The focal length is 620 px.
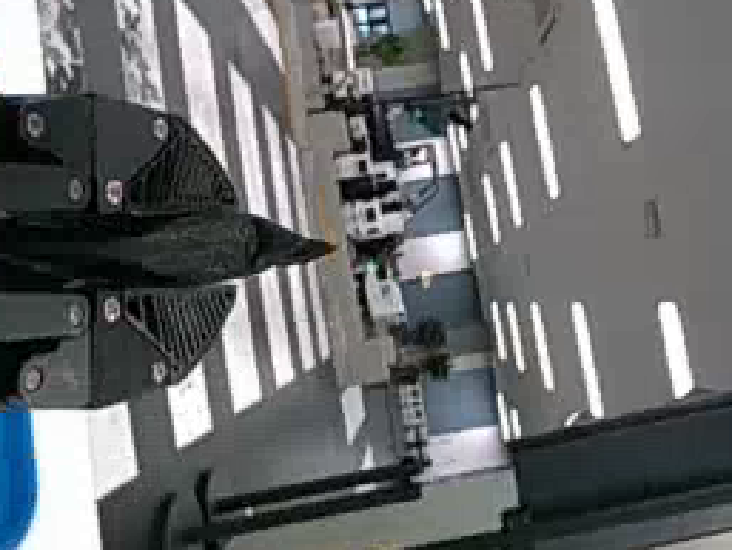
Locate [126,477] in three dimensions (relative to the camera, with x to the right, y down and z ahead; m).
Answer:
(-0.730, 0.624, 2.007)

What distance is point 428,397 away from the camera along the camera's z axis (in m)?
13.241

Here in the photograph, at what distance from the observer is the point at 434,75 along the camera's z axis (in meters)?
12.423

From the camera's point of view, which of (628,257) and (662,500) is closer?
(662,500)

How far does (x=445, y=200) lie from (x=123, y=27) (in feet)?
36.148

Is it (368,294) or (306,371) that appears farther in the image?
(368,294)

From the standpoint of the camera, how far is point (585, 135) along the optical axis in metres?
4.985

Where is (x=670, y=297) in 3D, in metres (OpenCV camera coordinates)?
(2.042, 0.156, 3.945)

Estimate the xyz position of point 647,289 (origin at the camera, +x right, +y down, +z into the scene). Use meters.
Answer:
(2.044, 0.106, 4.284)

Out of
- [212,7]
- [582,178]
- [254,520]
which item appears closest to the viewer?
[254,520]

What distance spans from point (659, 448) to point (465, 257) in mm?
11857

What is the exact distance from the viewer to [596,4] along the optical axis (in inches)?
166.12

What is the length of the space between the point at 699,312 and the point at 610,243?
1.419 m

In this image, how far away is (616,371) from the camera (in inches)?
212.07

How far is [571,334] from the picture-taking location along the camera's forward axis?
6.763 meters

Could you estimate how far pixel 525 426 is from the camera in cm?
1111.6

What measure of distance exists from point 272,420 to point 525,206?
16.861 ft

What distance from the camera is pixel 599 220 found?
5.065 meters

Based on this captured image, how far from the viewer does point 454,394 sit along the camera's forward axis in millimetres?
13183

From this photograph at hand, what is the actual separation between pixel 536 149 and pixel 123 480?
5786 mm

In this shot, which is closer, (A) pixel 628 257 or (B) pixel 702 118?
(B) pixel 702 118

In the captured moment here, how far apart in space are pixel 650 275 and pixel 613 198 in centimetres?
73.7

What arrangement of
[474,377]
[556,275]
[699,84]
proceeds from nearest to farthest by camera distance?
[699,84], [556,275], [474,377]
